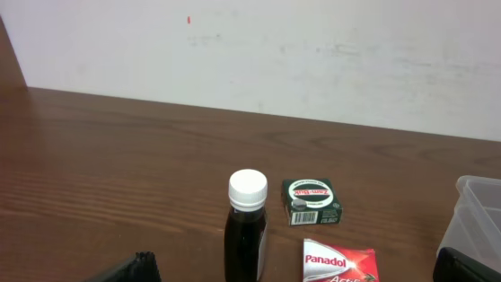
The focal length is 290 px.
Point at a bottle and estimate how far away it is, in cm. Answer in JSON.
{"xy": [246, 224], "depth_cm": 22.8}
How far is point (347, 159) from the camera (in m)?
0.490
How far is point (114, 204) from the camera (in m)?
0.345
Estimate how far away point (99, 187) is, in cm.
37.0
